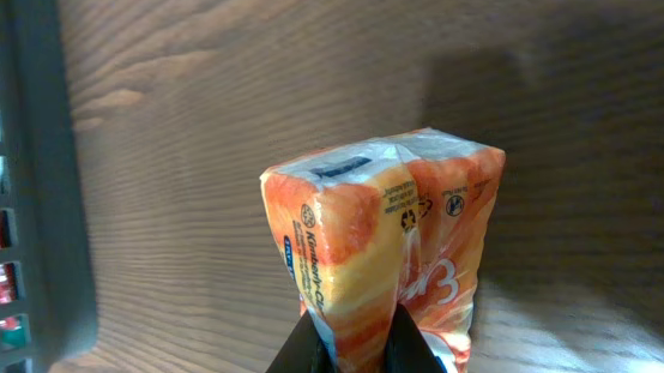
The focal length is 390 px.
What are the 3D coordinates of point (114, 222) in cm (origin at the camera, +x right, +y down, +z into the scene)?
(-15.5, 2.6, 28.3)

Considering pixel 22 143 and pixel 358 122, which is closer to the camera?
pixel 358 122

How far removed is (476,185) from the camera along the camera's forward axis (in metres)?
0.086

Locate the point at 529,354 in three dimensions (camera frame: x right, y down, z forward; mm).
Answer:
(57, 48, 109)

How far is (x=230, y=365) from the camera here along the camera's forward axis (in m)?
0.205

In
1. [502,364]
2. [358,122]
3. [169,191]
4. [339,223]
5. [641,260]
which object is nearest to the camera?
[339,223]

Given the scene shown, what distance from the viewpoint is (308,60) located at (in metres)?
0.154

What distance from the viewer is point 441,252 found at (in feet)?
0.297

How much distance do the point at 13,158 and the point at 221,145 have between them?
0.187m

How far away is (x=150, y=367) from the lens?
0.873ft

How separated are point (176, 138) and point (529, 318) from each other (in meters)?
0.193

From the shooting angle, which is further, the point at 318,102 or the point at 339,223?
the point at 318,102

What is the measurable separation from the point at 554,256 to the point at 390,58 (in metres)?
0.079

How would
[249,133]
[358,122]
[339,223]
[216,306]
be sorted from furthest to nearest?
[216,306]
[249,133]
[358,122]
[339,223]

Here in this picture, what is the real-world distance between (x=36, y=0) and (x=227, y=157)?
0.806 ft

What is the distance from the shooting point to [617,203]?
0.303 ft

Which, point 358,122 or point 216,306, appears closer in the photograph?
point 358,122

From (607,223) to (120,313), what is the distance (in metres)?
0.309

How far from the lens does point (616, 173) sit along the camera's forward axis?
9.2cm

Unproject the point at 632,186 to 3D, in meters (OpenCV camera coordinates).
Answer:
(0.073, 0.000, 0.091)

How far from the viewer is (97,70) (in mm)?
280

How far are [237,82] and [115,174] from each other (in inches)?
5.77

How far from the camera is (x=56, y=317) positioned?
29.1 cm
